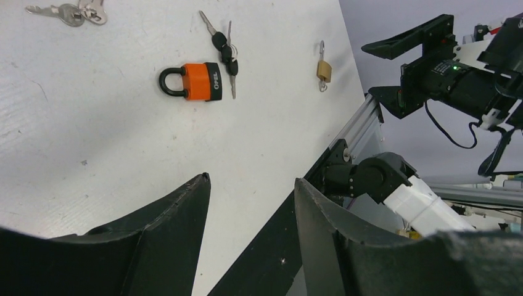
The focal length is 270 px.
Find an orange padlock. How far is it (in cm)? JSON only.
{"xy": [200, 74], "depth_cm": 30.8}
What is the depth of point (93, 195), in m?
0.252
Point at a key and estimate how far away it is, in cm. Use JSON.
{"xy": [66, 12], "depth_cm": 23.5}
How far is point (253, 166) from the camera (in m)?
0.399
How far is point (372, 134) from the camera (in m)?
0.693
